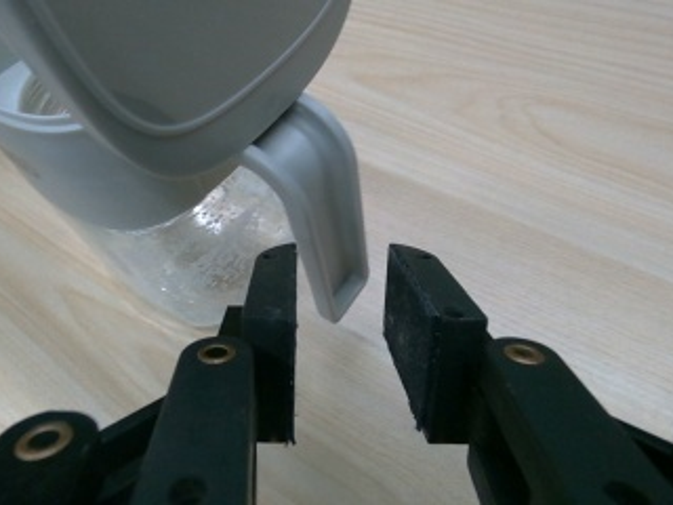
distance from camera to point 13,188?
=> 22.3 cm
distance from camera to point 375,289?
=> 18.3 cm
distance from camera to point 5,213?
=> 21.4 cm
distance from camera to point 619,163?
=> 21.2 cm
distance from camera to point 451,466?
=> 14.8 cm
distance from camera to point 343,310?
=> 15.0 cm
